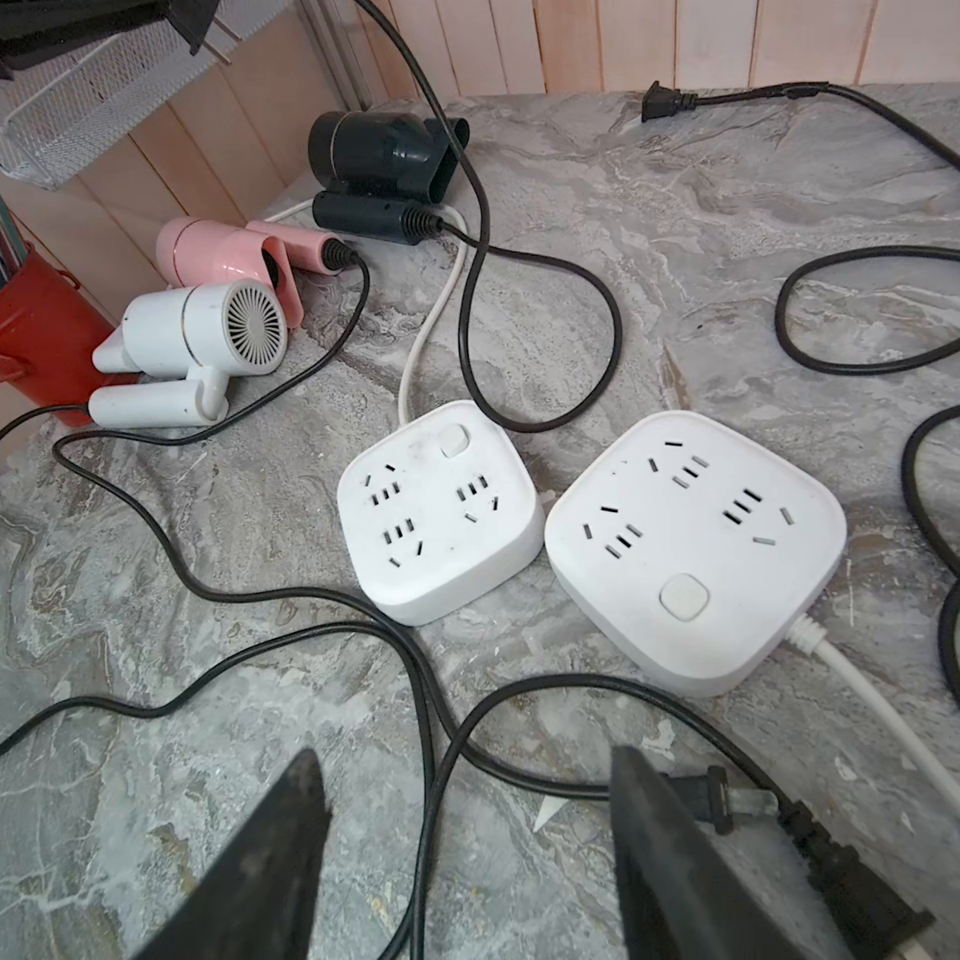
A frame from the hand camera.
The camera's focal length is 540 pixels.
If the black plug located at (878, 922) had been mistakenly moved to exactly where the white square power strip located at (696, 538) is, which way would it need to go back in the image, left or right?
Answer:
right
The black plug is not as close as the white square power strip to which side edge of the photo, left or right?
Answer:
left
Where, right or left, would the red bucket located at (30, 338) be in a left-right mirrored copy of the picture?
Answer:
right
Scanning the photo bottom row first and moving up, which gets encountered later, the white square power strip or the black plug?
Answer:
the white square power strip
